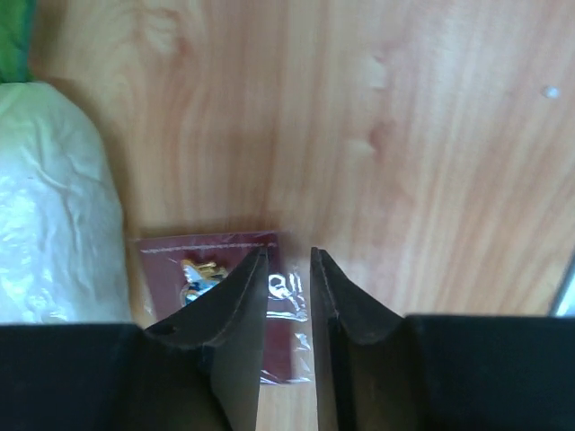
How far is the dark red packet located at (172, 260) from the white toy radish located at (11, 206)? Give it in cm. 6.5 cm.
Which has more distance from the camera: the dark red packet located at (172, 260) or the white toy radish located at (11, 206)? The dark red packet.
If you stretched a string from pixel (341, 275) straight to pixel (102, 125), how long would it be? Give it in cm. 10.5 cm.
Out of pixel (102, 125) and pixel (341, 275), which is closer in? Pixel (341, 275).
how far away is pixel (513, 243) from the camera in this shot
Give it in cm. 14.9 cm.
which of pixel (61, 152) and pixel (431, 208) does the camera see from farther away Pixel (431, 208).
